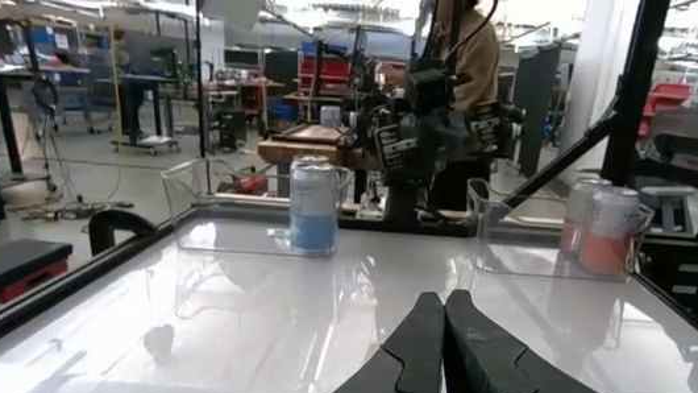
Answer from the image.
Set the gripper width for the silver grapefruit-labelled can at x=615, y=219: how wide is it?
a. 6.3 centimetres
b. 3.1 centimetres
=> a
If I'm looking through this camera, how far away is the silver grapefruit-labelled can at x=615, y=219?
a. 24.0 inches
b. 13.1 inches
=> a
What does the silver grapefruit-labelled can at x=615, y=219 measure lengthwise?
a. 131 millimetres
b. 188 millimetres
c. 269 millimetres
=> a
